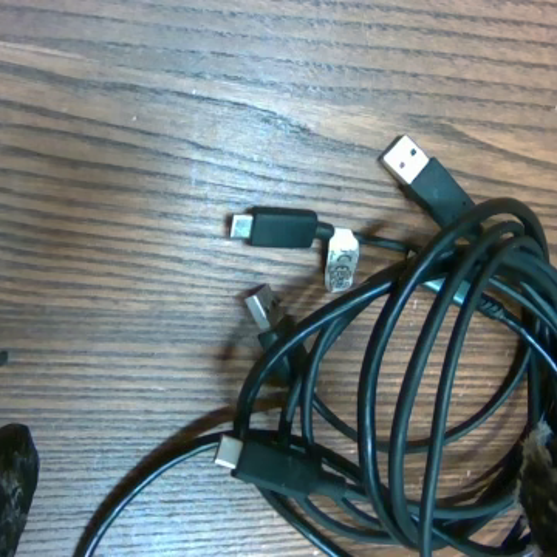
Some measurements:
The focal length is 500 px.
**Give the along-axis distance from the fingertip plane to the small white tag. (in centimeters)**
Roughly 8.4 centimetres ahead of the tips.

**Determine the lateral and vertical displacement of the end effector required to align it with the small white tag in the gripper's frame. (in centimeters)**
2.0 centimetres to the right and 0.9 centimetres up.

